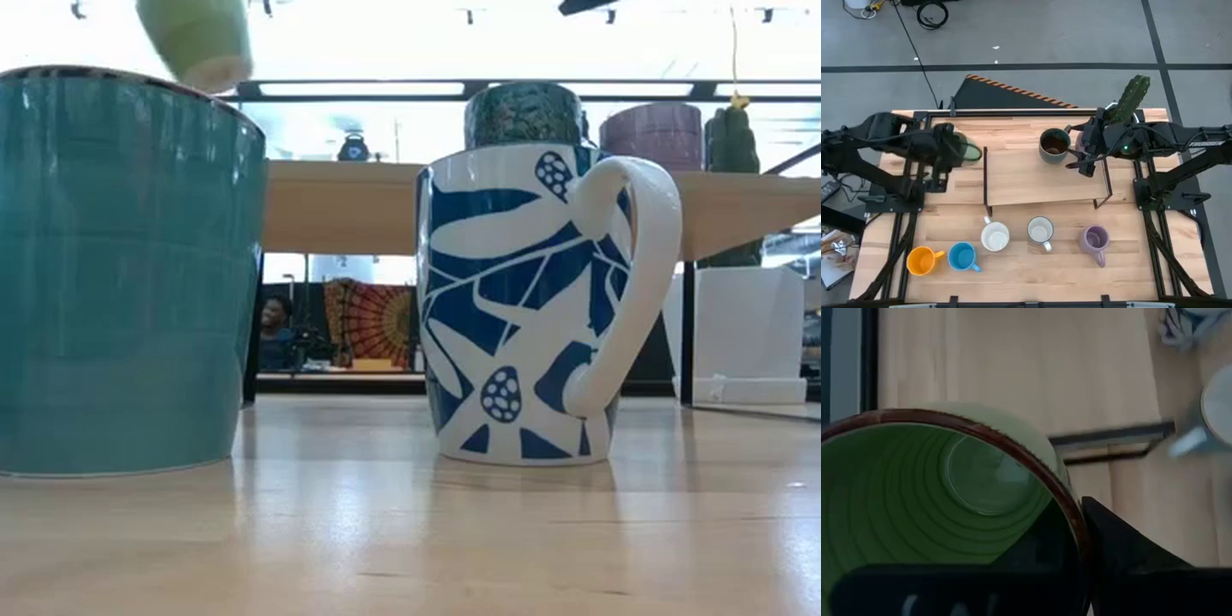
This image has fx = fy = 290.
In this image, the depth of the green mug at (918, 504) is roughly 14 cm.
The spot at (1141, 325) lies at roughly 27 cm from the camera.
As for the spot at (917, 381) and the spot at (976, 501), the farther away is the spot at (917, 381).
